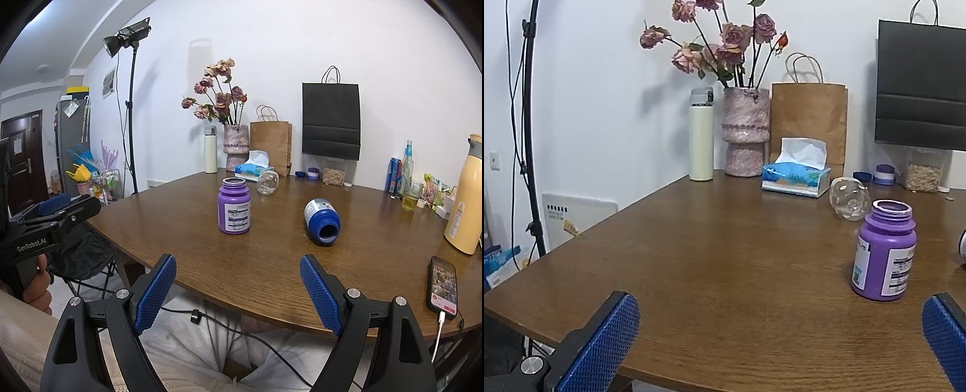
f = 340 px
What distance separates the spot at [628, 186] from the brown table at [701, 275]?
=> 32.9 in.
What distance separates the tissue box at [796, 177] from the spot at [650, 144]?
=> 22.2 in.
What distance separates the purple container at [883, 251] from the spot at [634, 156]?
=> 37.6 in.
